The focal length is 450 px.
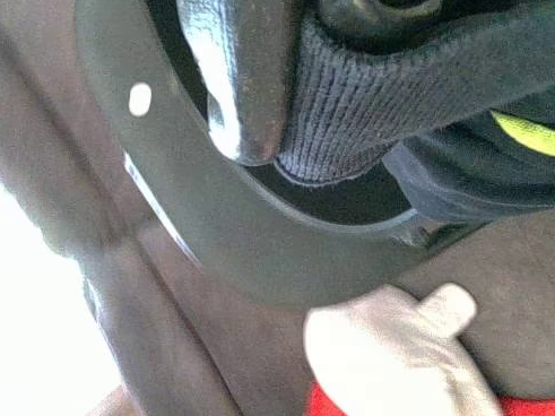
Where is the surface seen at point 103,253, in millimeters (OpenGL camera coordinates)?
(-359, -93, -930)

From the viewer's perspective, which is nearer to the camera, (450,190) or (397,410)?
(450,190)

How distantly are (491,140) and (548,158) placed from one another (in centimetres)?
1.3

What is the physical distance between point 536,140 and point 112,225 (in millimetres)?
917

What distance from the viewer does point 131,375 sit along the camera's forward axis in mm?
946

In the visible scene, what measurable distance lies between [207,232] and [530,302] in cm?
42.0

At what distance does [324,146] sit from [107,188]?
917 mm

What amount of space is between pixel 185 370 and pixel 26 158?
0.54m

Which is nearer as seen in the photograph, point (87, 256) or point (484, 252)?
point (484, 252)

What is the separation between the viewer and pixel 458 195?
0.423 ft

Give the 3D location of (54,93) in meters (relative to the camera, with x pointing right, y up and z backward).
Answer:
(-0.451, 0.233, -0.898)

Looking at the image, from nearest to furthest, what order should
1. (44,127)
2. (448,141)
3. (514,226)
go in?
(448,141) < (514,226) < (44,127)

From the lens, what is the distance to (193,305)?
3.062ft

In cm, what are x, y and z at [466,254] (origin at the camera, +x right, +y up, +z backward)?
(23.9, -5.9, -57.6)

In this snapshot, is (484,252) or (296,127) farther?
(484,252)

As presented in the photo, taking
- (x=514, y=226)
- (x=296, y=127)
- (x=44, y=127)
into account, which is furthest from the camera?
(x=44, y=127)

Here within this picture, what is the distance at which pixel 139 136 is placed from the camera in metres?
0.41

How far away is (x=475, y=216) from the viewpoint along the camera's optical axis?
14.4 cm

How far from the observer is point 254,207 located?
397 mm

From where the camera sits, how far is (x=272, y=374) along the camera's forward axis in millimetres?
939

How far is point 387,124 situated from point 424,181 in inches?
3.22

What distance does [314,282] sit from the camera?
38.9cm

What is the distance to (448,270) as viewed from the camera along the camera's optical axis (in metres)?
0.60
